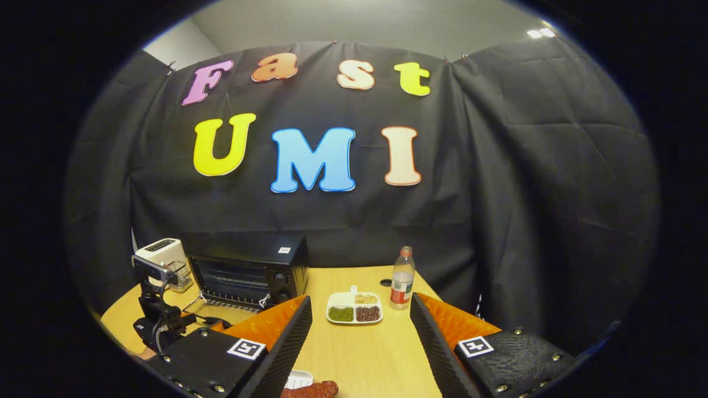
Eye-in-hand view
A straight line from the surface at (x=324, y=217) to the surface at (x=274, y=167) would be 303 millimetres long.
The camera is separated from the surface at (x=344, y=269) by 739 millimetres.
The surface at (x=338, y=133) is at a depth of 776 millimetres.
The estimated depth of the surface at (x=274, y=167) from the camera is 750 millimetres.
